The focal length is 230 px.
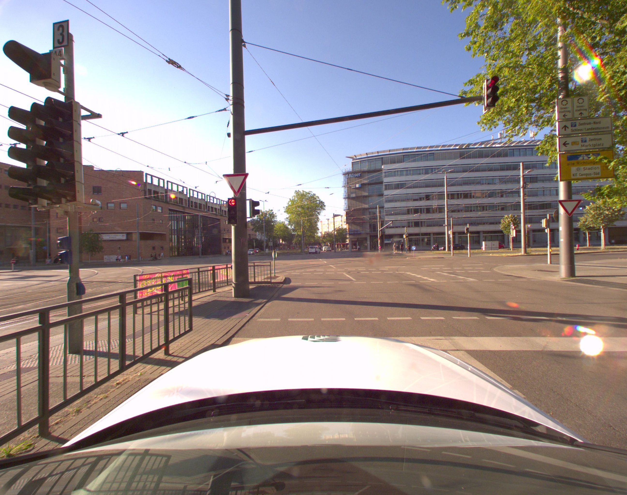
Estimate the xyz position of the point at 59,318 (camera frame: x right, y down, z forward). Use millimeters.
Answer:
(-6609, 1818, 5991)

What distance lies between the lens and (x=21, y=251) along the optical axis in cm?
5406

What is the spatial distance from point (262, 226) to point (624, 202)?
67604 mm

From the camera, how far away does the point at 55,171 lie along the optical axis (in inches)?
125

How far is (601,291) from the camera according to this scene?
24.6 ft

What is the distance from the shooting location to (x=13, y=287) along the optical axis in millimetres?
12252

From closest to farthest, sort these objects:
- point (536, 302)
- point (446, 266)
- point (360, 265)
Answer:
point (536, 302) < point (446, 266) < point (360, 265)

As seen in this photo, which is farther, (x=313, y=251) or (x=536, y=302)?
(x=313, y=251)

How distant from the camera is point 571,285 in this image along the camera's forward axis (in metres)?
8.61

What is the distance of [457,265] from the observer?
1724cm

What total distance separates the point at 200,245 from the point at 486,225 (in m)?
71.7

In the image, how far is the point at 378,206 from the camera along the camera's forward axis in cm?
5826

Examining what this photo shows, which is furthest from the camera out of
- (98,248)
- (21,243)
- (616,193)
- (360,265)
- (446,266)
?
(21,243)

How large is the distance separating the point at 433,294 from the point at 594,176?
9.56m

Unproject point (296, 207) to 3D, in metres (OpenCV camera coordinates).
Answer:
(-6.10, -10.87, 67.61)

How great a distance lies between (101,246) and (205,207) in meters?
31.3

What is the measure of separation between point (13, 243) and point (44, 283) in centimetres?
6285

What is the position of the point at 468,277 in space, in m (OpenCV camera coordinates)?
(7.06, 1.46, 10.96)

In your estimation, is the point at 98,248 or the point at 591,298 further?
the point at 98,248

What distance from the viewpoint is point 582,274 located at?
1054 cm

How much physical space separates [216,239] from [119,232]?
2794 cm

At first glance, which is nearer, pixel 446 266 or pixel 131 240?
pixel 446 266

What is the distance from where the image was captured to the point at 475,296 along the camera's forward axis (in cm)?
712
